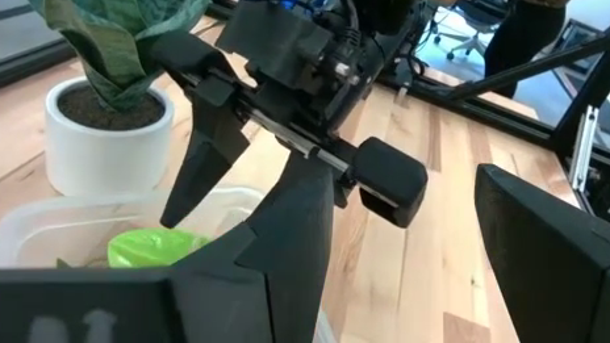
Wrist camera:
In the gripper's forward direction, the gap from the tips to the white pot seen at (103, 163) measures 0.20 meters.
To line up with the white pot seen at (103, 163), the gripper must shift left.
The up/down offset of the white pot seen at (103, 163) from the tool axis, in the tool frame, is 0.10 meters down.
